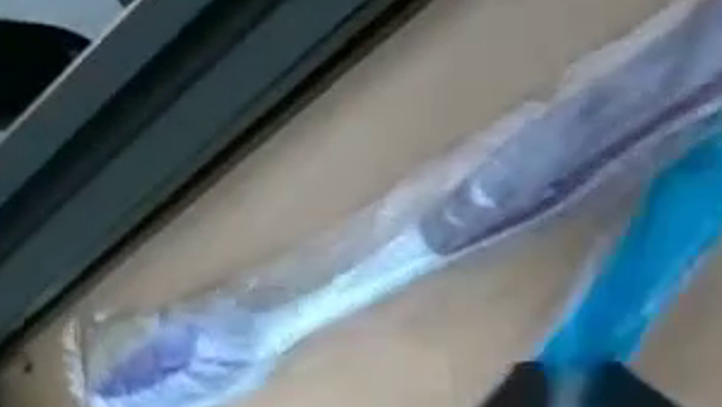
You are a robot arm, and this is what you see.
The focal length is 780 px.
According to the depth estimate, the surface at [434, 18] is 10.9cm from the camera.
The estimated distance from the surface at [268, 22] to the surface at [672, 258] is 6.2cm.
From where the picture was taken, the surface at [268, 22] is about 10.7cm away.
